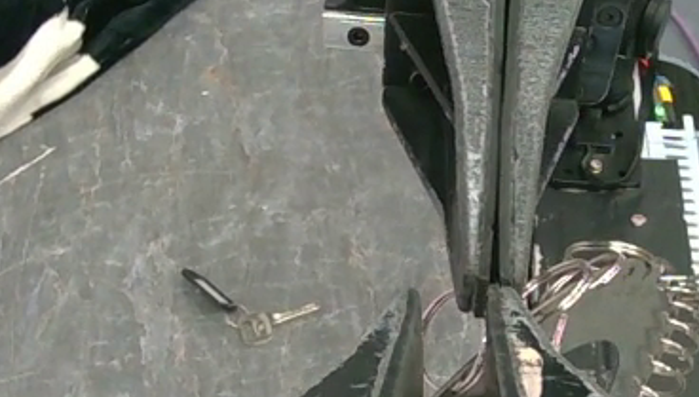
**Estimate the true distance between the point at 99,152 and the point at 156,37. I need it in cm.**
13.4 centimeters

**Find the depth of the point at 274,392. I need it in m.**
0.526 meters

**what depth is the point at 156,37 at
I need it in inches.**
29.3 inches

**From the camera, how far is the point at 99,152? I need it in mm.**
665 millimeters

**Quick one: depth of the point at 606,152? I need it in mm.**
601 millimeters

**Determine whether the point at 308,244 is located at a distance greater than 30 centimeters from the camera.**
yes

